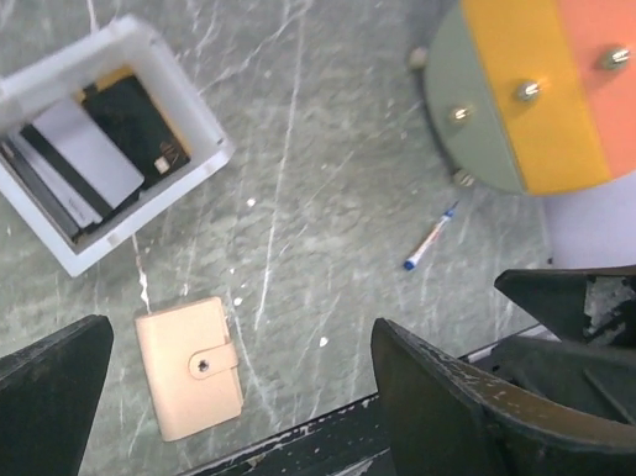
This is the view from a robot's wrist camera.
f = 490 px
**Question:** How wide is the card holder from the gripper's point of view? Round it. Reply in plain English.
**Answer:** The width across the card holder works out to 3 inches.

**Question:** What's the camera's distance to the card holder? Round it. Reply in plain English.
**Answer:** The card holder appears at a camera distance of 16 inches.

